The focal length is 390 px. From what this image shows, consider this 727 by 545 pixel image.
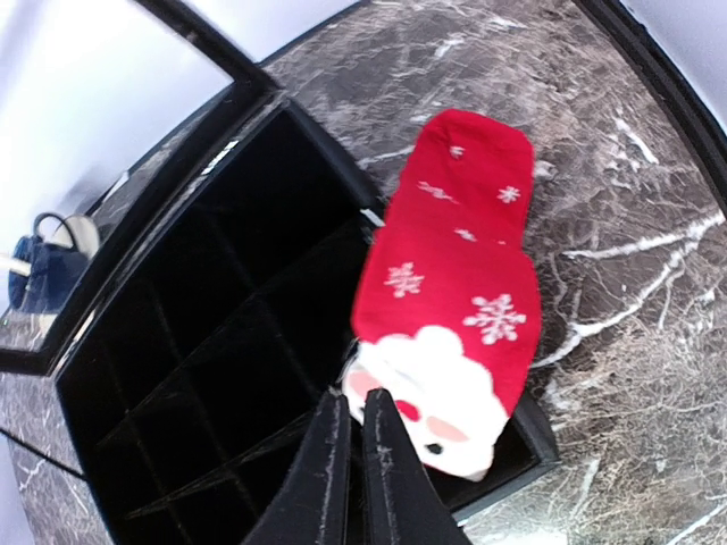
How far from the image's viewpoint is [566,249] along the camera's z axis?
211 millimetres

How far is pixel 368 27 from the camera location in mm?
294

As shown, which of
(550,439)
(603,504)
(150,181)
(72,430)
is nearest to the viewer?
(550,439)

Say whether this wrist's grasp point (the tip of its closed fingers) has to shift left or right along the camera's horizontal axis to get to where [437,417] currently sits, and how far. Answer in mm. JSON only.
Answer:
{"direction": "right", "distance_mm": 35}

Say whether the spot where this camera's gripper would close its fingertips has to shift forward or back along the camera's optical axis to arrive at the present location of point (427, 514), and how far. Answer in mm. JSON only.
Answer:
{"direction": "back", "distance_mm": 37}

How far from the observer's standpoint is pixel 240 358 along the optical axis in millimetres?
233

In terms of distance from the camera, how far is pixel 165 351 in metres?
0.261

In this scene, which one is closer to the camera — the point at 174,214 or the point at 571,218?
the point at 571,218

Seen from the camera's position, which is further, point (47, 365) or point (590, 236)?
point (47, 365)

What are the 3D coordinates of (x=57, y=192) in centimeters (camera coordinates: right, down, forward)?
(-38.1, -10.5, 39.7)

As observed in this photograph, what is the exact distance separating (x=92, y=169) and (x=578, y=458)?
54.9 cm

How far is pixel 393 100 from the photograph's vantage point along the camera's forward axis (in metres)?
0.273

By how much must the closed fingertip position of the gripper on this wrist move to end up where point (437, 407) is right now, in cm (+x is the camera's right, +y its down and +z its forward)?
(3.5, 2.6, 7.4)

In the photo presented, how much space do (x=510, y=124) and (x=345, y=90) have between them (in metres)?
0.135

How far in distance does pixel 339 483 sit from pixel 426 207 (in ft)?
0.465

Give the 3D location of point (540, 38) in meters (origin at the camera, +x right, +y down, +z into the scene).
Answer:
(0.141, -0.176, 0.232)

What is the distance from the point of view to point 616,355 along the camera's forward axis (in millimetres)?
189

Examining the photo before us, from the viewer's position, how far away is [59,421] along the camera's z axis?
42.2 cm

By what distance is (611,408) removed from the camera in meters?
0.186

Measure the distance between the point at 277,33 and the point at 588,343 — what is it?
366 millimetres

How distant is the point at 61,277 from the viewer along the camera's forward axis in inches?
13.95

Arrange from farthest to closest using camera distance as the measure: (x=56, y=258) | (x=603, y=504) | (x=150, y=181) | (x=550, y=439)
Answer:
(x=56, y=258) > (x=150, y=181) > (x=603, y=504) > (x=550, y=439)

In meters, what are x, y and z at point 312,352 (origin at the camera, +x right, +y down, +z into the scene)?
(-0.022, 0.044, 0.211)

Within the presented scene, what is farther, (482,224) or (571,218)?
(571,218)

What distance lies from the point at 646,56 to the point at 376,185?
24.5 cm

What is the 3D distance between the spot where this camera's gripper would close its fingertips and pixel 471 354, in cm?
8.2

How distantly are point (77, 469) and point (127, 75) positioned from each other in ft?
1.611
